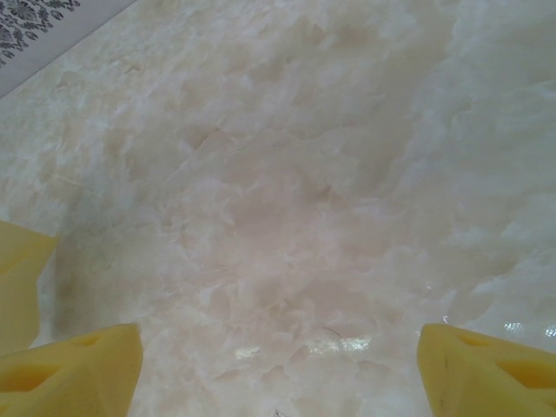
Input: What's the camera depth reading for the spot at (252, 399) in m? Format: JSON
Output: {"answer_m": 0.237}
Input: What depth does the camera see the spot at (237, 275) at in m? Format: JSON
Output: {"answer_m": 0.268}
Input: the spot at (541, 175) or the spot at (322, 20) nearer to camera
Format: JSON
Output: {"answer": "spot at (541, 175)"}
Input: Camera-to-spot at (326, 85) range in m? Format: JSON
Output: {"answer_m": 0.277}
